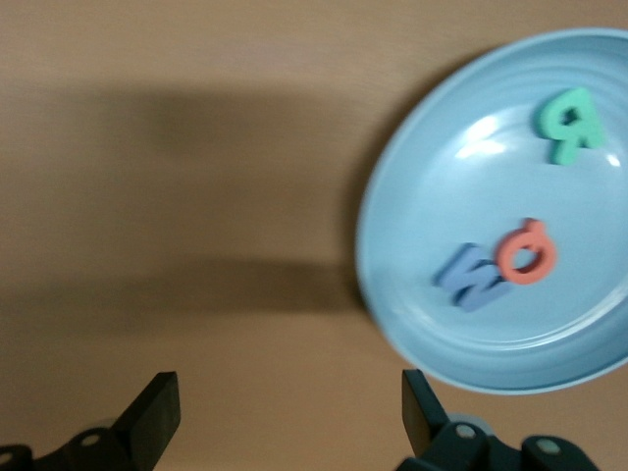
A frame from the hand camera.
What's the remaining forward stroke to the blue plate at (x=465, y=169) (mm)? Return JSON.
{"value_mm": 50}

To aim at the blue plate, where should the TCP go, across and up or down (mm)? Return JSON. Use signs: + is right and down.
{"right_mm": 92, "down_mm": -91}

